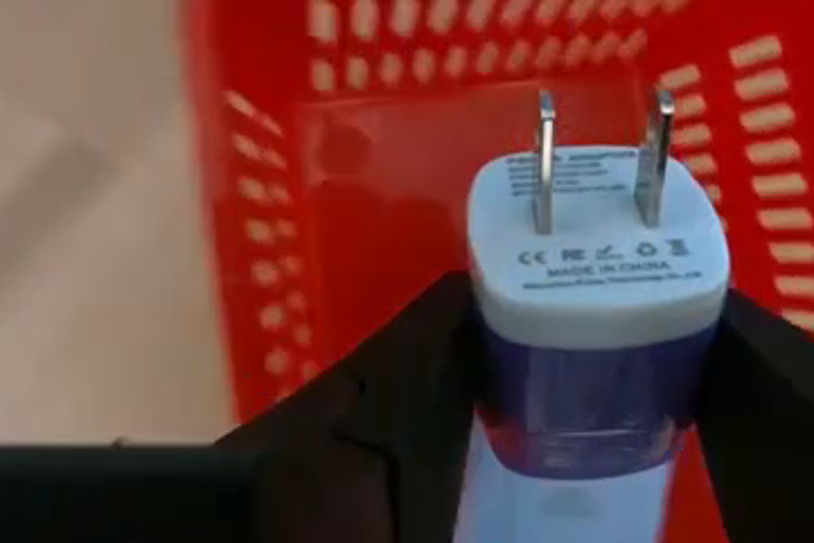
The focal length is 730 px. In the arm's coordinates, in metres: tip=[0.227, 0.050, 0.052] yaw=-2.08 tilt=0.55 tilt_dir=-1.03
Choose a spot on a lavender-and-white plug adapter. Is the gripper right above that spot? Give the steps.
Lavender-and-white plug adapter: pixel (589, 276)
Where the gripper would land: (576, 306)
Offset right in the picture ≈ -0.010 m
Offset up in the picture ≈ 0.005 m
Picture right, in the arm's axes = (cos(yaw), sin(yaw)) = (cos(-2.08), sin(-2.08)) = (-0.487, -0.873)
Picture up, in the arm's axes = (-sin(yaw), cos(yaw)) = (0.873, -0.487)
Move = offset right × picture right + offset up × picture up = -0.010 × (-0.487, -0.873) + 0.005 × (0.873, -0.487) = (0.009, 0.006) m
Goal = tip + move = (0.227, 0.050) + (0.009, 0.006) = (0.236, 0.056) m
Length of the move = √(0.009² + 0.006²) = 0.011 m
Lined up (within 0.02 m)? 0.011 < 0.02, so yes
